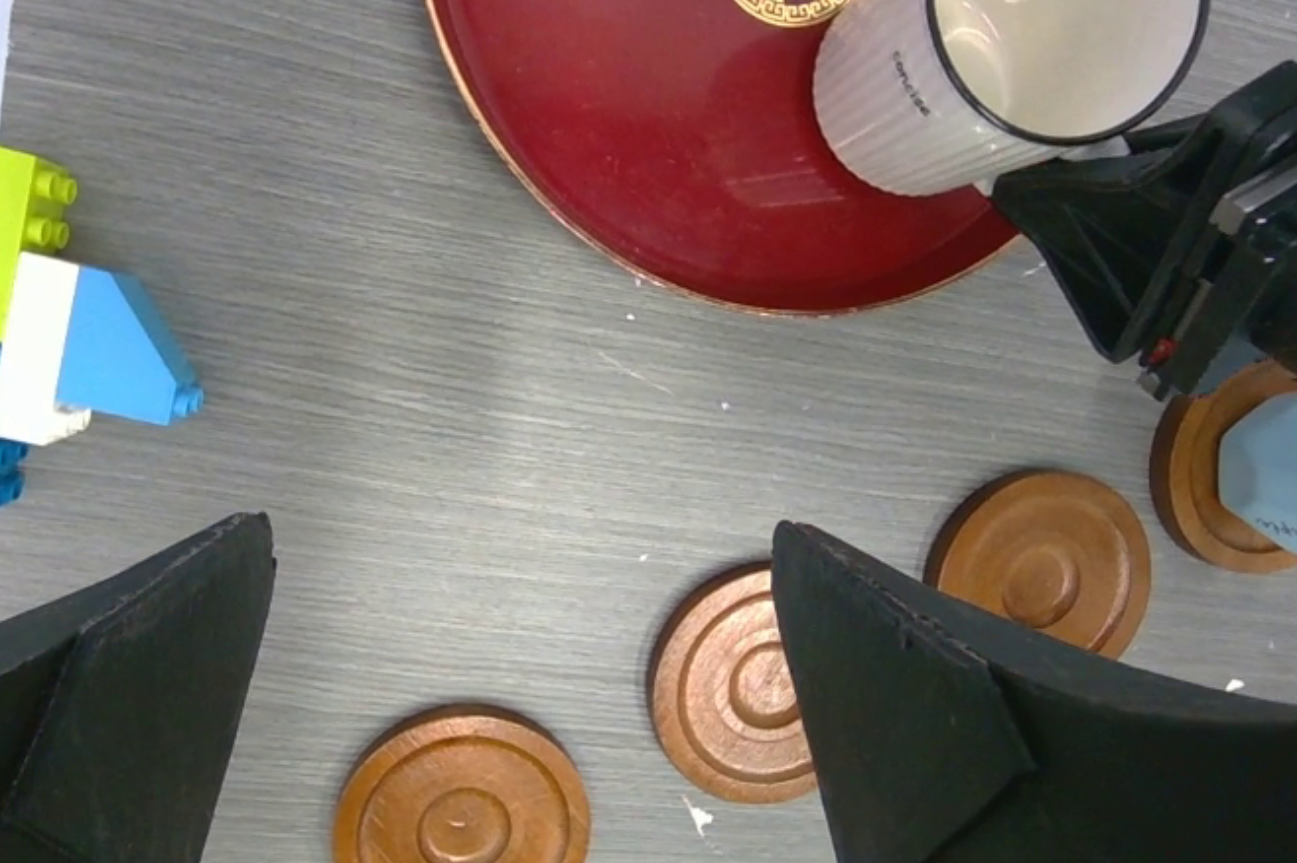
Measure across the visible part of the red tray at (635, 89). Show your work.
Actual size ≈ 12.0 cm
Edge pixels: (573, 227), (787, 28)
Size in pixels = √((787 - 573)² + (227 - 28)²) = 292 px
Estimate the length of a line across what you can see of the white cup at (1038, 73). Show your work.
Actual size ≈ 11.6 cm
Edge pixels: (815, 73), (1183, 73)
Size in pixels = 1183 - 815 = 368 px
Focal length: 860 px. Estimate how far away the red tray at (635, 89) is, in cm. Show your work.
Depth = focal length × actual size / size in pixels = 860 × 12.0 / 292 = 35.3 cm
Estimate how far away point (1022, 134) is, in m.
0.255
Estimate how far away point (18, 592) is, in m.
0.329
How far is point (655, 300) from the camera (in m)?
0.351
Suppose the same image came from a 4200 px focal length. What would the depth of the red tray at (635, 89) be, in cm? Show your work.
Depth = focal length × actual size / size in pixels = 4200 × 12.0 / 292 = 172.6 cm
